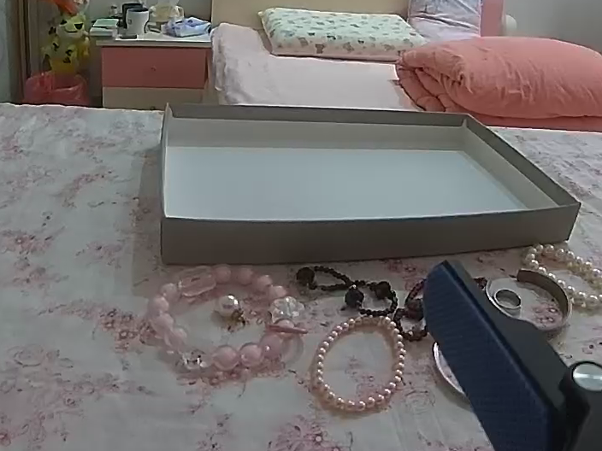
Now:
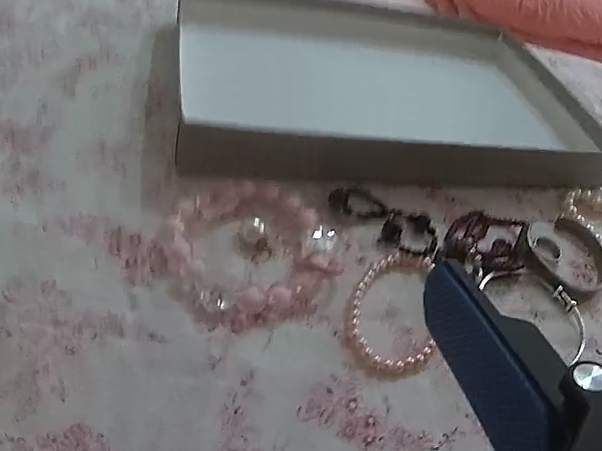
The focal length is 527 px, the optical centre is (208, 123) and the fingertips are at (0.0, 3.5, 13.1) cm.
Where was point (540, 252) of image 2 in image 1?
[500, 303]
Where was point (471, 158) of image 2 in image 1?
[433, 229]
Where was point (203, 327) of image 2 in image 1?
[185, 382]
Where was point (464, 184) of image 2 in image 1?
[425, 254]
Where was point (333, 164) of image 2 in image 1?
[302, 247]
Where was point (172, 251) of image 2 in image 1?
[158, 324]
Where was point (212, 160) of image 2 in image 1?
[192, 250]
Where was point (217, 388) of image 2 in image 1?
[197, 429]
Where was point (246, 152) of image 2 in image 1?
[220, 242]
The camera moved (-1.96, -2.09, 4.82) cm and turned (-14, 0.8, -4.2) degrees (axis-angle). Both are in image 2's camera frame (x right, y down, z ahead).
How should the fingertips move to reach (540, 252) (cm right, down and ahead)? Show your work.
In image 1: (500, 303)
Lens distortion: too large to triangulate
Depth ~ 25.9 cm
Right of the camera ~ 19.6 cm
Down from the camera ~ 7.6 cm
From the fingertips = (right, down, depth) - fingertips = (19.6, 7.6, 25.9) - (0.0, 3.5, 13.1) = (19.6, 4.1, 12.8) cm
Is that point where the fingertips would close? no
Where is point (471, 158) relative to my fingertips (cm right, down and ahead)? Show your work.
In image 1: (433, 229)
Lens distortion: too large to triangulate
Depth ~ 28.6 cm
Right of the camera ~ 15.7 cm
Down from the camera ~ 2.1 cm
From the fingertips = (right, down, depth) - fingertips = (15.7, 2.1, 28.6) - (0.0, 3.5, 13.1) = (15.7, -1.4, 15.5) cm
Is that point where the fingertips would close? no
